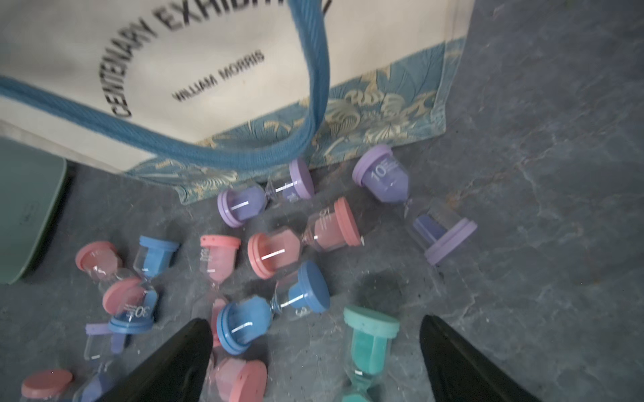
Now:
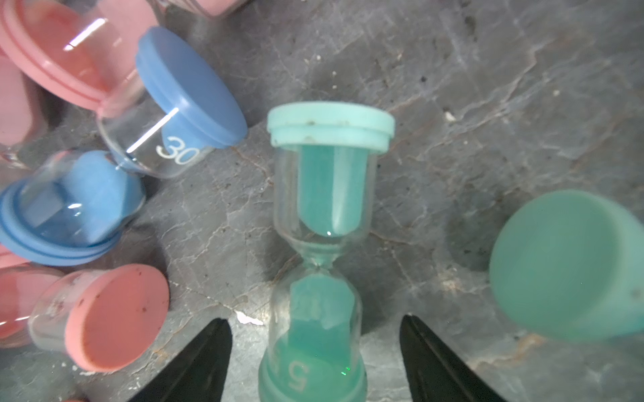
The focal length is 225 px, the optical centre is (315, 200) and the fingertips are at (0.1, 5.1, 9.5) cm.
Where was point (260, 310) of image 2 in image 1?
out of view
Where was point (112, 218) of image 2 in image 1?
[258, 333]
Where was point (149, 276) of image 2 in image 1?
[262, 370]
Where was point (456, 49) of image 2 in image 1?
[435, 285]
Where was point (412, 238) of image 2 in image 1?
[414, 386]
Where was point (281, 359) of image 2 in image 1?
out of view
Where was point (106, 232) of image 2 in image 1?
[251, 340]
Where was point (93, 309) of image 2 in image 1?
[245, 384]
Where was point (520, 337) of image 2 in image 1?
out of view
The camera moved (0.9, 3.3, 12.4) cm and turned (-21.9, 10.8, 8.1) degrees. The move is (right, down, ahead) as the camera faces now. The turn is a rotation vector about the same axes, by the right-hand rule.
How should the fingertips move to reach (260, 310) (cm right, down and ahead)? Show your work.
Same point in image 1: out of view, so can't triangulate
Depth ≈ 11.9 cm
Right of the camera ≈ -2.9 cm
Down from the camera ≈ 5.4 cm
Offset = (right, down, depth) - fingertips = (-2.9, 5.4, 11.9) - (0.1, 5.1, 9.5) = (-3.0, 0.3, 2.4) cm
Between the fingers? no
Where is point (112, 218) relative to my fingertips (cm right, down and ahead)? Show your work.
Same point in image 1: (258, 333)
Lens distortion: small
With the camera's turn undone = (258, 333) rotated by (21.9, -10.8, -8.1) degrees = (234, 247)
Shift in x = 234 - 112 = 122 px
Pixels from centre = 234 - 315 = -81 px
Depth = (focal length · move right - pixels from centre · move ahead) / shift = (225 · 0.9 - (-81) · 12.4) / 122 = (202.5 - (-1004.4)) / 122 = 1206.9 / 122 = 9.9 cm
Right of the camera = (x - centre x) · depth / focal length = (112 - 315) · 9.9 / 225 = -8.9 cm
Down from the camera = (y - centre y) · depth / focal length = (218 - 200) · 9.9 / 225 = 0.8 cm
Offset = (right, down, depth) - fingertips = (-8.9, 0.8, 9.9) - (0.1, 5.1, 9.5) = (-9.0, -4.3, 0.4) cm
Between the fingers? no
